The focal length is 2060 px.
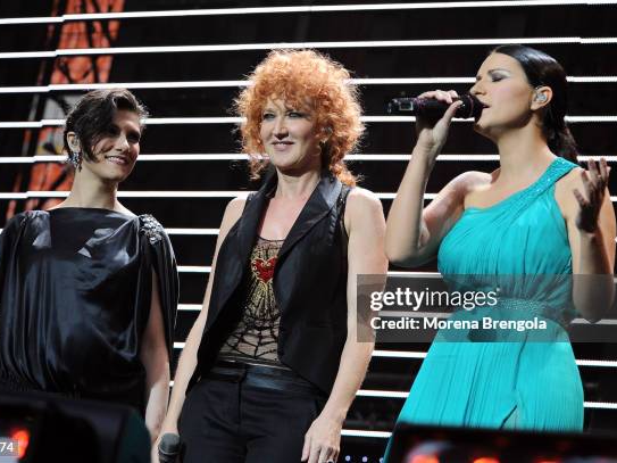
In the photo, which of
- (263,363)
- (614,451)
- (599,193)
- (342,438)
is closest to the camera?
(614,451)

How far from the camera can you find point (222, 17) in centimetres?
874

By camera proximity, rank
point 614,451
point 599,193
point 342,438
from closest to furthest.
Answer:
1. point 614,451
2. point 599,193
3. point 342,438

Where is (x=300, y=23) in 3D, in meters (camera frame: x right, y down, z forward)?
(-0.03, -0.86, 8.49)

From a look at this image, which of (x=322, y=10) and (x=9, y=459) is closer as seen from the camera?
(x=9, y=459)

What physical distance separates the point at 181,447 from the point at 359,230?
698mm

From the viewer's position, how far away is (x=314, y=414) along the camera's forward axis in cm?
470

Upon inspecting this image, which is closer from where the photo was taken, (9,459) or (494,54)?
(9,459)

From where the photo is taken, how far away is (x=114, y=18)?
9104 mm

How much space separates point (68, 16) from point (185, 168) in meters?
1.03

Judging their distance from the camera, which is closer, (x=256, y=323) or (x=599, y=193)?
(x=599, y=193)

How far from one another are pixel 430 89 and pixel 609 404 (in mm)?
1550

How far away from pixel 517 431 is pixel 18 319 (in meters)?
3.47

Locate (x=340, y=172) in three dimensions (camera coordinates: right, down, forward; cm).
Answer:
(8, -15, 538)

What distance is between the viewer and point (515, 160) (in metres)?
4.64

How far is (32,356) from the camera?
5452 millimetres

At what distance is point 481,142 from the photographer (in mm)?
7989

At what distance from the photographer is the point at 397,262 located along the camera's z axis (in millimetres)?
4752

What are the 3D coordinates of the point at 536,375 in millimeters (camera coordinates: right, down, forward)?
(466, 294, 4210)

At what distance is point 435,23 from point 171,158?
1291 mm

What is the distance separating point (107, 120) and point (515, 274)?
1.81 metres

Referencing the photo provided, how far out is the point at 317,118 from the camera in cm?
526

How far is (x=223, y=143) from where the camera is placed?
337 inches
